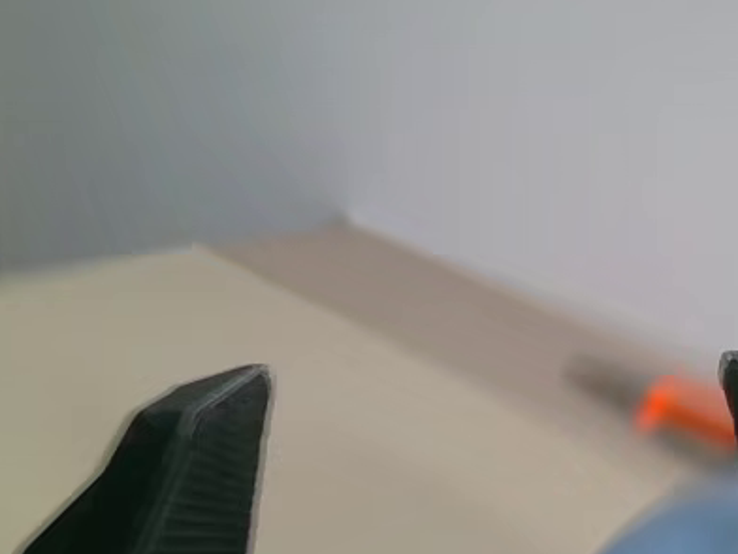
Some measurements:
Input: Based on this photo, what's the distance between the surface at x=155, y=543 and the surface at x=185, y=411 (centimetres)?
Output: Approximately 1.7 centimetres.
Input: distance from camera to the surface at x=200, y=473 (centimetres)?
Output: Approximately 7.4 centimetres.
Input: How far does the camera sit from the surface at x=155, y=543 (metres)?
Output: Approximately 0.062 metres.
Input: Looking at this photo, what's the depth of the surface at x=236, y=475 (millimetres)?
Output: Approximately 86 millimetres.
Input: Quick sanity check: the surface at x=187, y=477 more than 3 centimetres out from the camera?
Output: Yes.
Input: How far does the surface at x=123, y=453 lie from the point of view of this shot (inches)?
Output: Approximately 2.8 inches.
